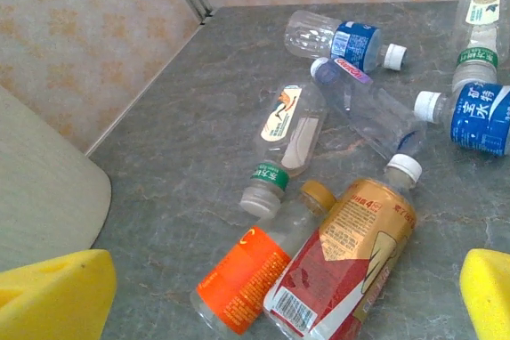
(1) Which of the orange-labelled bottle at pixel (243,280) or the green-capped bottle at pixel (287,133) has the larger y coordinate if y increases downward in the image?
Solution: the orange-labelled bottle
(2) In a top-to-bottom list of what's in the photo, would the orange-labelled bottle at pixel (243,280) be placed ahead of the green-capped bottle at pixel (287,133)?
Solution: no
